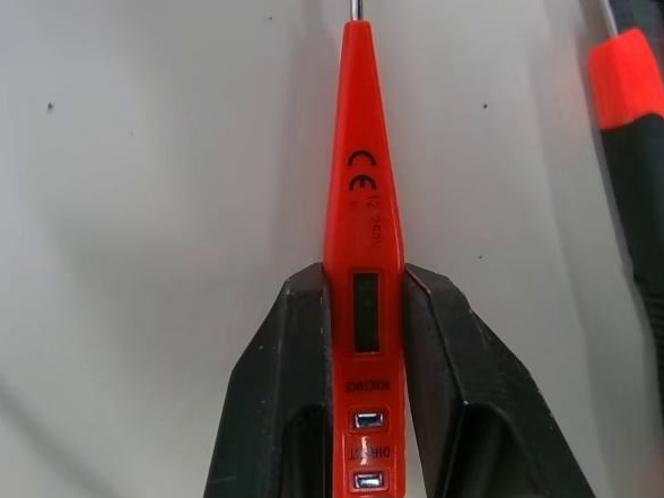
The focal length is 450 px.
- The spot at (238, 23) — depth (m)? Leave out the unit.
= 0.093
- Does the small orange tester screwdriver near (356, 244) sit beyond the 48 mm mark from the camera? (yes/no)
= Yes.
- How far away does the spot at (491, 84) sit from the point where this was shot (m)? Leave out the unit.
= 0.099
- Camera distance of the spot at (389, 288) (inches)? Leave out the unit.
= 3.6
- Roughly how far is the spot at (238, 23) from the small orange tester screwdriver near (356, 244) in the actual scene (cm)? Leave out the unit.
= 5.2
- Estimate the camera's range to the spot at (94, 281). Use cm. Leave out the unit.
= 9.6
